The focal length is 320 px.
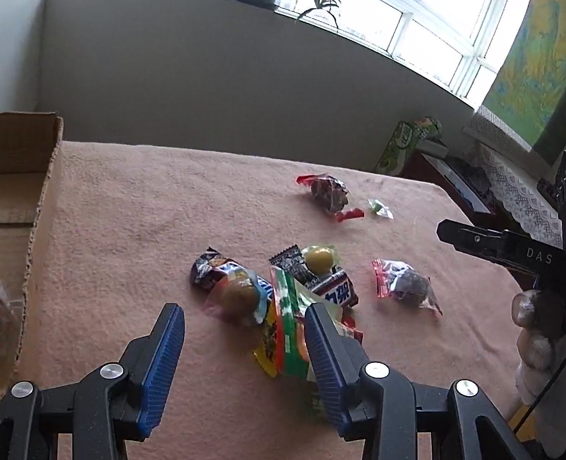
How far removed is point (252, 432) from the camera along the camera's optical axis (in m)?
0.159

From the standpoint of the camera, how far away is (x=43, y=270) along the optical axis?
0.573 feet

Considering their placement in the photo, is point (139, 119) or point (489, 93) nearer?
point (139, 119)

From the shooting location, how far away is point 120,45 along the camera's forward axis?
1.868 ft

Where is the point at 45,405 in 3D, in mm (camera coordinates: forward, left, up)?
(55, 60, -46)

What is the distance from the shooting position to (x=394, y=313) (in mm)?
282

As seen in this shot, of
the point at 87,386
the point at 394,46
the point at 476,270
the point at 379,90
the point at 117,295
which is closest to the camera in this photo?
the point at 87,386

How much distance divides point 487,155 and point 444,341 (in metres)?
1.265

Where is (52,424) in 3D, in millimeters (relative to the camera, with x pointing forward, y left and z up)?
(53, 57, -51)

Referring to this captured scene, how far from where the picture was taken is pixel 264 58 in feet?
2.386

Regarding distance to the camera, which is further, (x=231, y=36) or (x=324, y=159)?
(x=324, y=159)

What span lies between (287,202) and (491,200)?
112.6cm

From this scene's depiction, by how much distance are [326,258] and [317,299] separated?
2.47 inches

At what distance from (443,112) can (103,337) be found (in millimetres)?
1286

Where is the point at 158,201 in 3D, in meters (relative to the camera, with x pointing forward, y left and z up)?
(0.277, 0.117, 0.027)

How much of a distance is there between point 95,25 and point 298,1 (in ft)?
3.819

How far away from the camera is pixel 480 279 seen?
15.56 inches

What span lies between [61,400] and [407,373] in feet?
0.826

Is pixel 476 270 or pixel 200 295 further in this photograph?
pixel 476 270

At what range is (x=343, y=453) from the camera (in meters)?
0.165

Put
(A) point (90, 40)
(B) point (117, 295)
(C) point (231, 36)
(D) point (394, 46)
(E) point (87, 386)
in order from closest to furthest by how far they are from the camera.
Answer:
(E) point (87, 386) → (B) point (117, 295) → (A) point (90, 40) → (C) point (231, 36) → (D) point (394, 46)

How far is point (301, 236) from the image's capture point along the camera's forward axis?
0.320 metres

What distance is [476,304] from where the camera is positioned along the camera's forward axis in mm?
346
